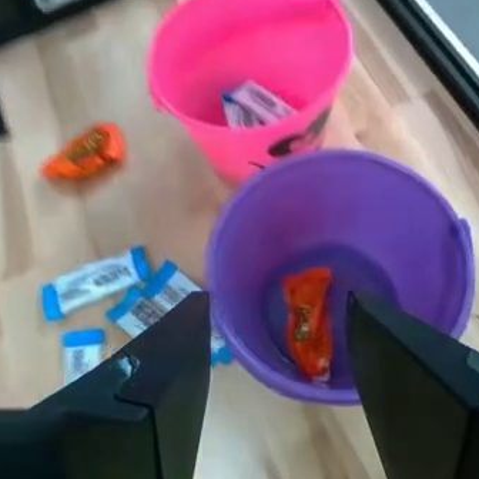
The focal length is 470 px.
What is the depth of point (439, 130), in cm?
41.1
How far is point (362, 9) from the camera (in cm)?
47.6
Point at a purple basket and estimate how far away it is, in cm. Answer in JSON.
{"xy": [338, 210], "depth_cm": 33.5}
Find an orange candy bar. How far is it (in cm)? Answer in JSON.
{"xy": [94, 151], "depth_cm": 43.5}
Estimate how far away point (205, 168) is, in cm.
42.8
